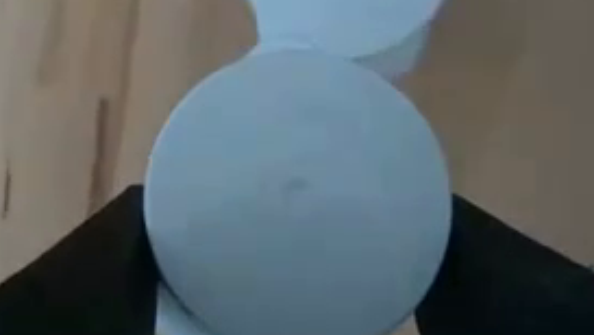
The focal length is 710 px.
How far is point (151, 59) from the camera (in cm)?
27.3
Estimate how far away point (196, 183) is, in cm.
9.1
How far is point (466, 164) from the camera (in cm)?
20.7
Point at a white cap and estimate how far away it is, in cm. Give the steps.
Pixel: (297, 175)
Edges: (187, 95), (407, 315)
Size in pixels = √((407 − 187)² + (315 − 95)²) = 311 px
True size ≈ 3.9 cm
Distance = focal length × true size ÷ size in pixels = 710 × 3.9 ÷ 311 = 8.9 cm
